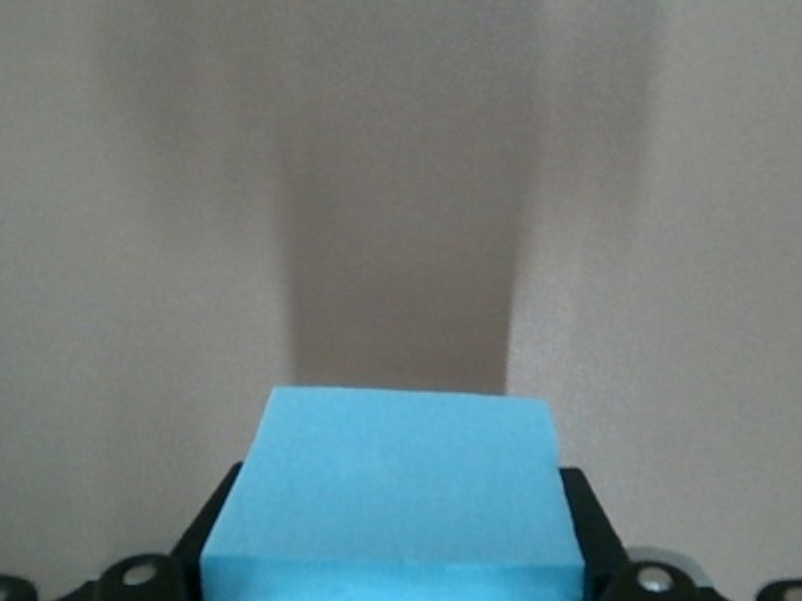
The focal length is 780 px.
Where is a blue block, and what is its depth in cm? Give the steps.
Location: (391, 557)
Opposite edges: (205, 548), (578, 548)
Size in pixels = 578 − 205 = 373 px
Real size ≈ 5.7 cm
Distance = focal length × real size / size in pixels = 780 × 5.7 / 373 = 11.9 cm
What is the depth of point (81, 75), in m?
0.209
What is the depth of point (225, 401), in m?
0.228
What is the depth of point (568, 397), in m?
0.226
